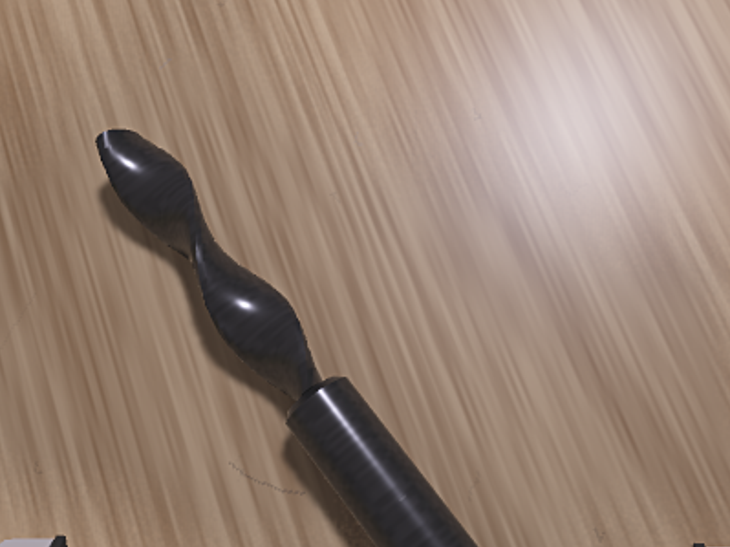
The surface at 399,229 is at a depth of 154 mm.
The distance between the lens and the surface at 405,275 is 152 mm.
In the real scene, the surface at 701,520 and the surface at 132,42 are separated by 128 mm, point to point.
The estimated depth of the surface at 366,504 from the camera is 132 mm.
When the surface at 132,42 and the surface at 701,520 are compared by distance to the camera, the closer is the surface at 701,520.
